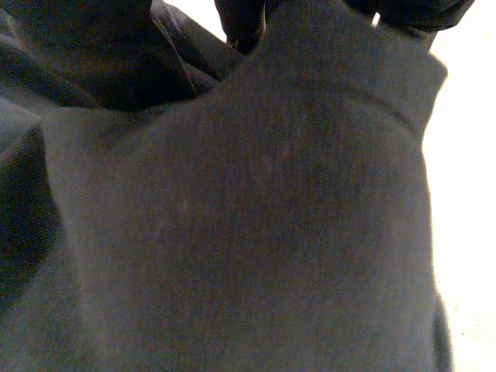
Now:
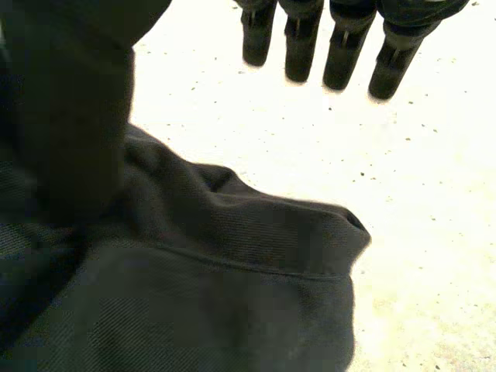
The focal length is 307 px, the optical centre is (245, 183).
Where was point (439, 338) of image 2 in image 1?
[461, 287]
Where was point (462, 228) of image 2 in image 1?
out of view
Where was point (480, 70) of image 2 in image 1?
out of view
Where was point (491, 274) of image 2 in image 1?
out of view
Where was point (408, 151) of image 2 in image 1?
[468, 95]
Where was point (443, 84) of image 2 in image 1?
out of view
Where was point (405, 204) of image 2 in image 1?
[453, 153]
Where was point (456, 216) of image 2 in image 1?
out of view
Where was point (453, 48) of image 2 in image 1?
out of view
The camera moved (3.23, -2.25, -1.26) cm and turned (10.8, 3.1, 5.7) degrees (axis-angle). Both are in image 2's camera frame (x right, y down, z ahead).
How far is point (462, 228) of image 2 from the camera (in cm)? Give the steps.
Match in image 1: out of view, so can't triangulate
Estimated depth ≈ 50.7 cm
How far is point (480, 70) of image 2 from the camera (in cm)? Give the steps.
Match in image 1: out of view, so can't triangulate
Estimated depth ≈ 56.9 cm
